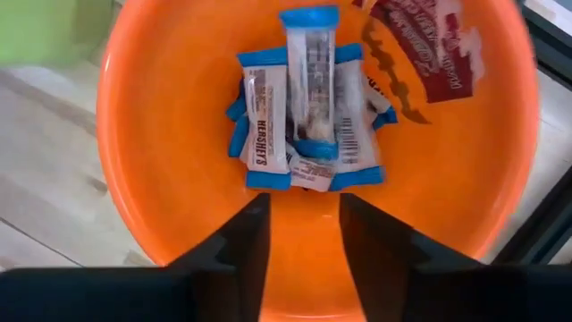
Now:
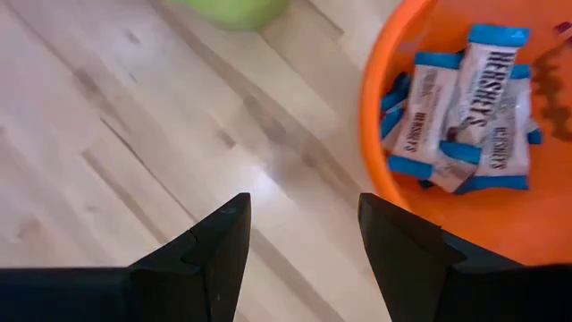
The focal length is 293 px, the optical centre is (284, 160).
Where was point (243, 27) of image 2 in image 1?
[68, 60]
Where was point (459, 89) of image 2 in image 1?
[291, 87]
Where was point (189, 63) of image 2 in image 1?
[31, 111]
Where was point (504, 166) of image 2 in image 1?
[359, 160]
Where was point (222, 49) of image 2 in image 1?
[60, 88]
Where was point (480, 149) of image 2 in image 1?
[336, 144]
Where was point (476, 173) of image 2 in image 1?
[338, 170]
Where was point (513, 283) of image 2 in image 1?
on the gripper
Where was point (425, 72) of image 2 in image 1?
[253, 75]
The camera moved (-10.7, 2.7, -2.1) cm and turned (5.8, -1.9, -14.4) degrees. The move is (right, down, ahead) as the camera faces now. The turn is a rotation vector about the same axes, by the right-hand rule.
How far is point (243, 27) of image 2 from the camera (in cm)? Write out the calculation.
Match in image 1: (68, 60)
Lens distortion: small
Without the rotation = (68, 60) rotated by (-5.8, 1.9, 14.4) degrees = (116, 48)
Shift in x = 116 - 243 = -127 px
Pixels from centre = 116 - 284 = -168 px
Depth = (focal length × move right - pixels from centre × move ahead) / shift = (293 × (-10.7) - (-168) × (-2.1)) / (-127) = (-3135.1 - 352.8) / (-127) = -3487.9 / (-127) = 27.5 cm
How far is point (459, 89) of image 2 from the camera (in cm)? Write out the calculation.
Match in image 1: (291, 87)
Lens distortion: small
Without the rotation = (291, 87) rotated by (-5.8, 1.9, 14.4) degrees = (314, 123)
Shift in x = 314 - 459 = -145 px
Pixels from centre = 314 - 284 = 30 px
Depth = (focal length × move right - pixels from centre × move ahead) / shift = (293 × (-10.7) - 30 × (-2.1)) / (-145) = (-3135.1 - (-63)) / (-145) = -3072.1 / (-145) = 21.2 cm
